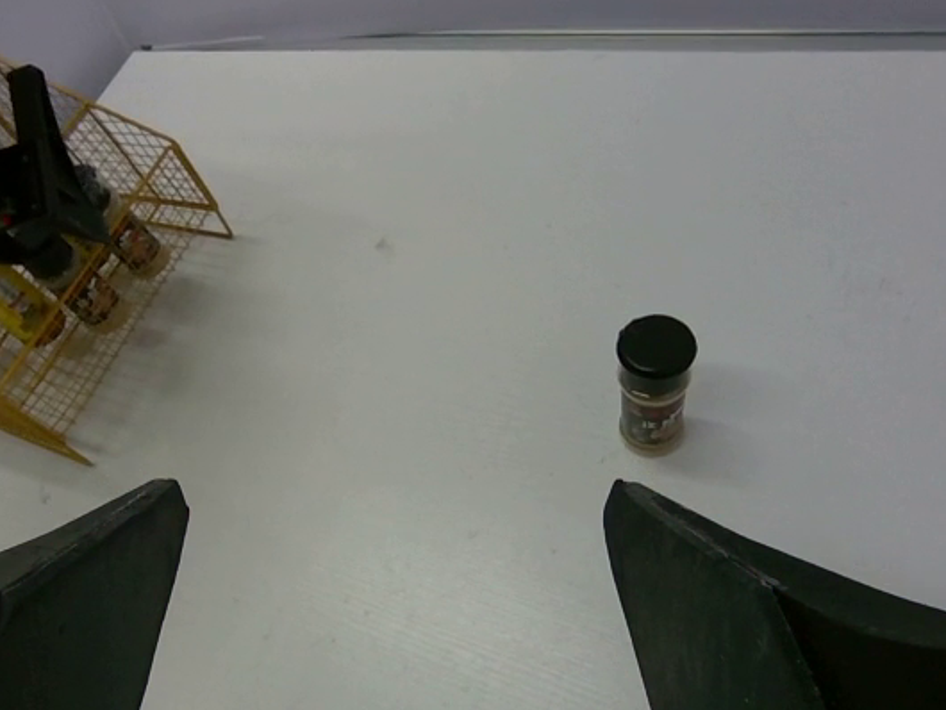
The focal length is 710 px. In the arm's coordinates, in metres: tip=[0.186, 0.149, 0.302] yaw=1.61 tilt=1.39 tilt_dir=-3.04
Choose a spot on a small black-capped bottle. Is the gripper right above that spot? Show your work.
Small black-capped bottle: pixel (655, 345)
Going straight down, the gripper lands at: (546, 689)
Error right in the picture ≈ 0.084 m
Error up in the picture ≈ 0.155 m
Picture right, in the arm's axes = (cos(yaw), sin(yaw)) = (cos(1.61), sin(1.61)) = (-0.039, 0.999)
Picture up, in the arm's axes = (-sin(yaw), cos(yaw)) = (-0.999, -0.039)
Move = error right × picture right + error up × picture up = 0.084 × (-0.039, 0.999) + 0.155 × (-0.999, -0.039) = (-0.158, 0.078) m
Goal = tip + move = (0.186, 0.149) + (-0.158, 0.078) = (0.028, 0.227) m
Length of the move = √((-0.158)² + 0.078²) = 0.176 m
Lined up (within 0.02 m)? 0.176 ≥ 0.02, so no
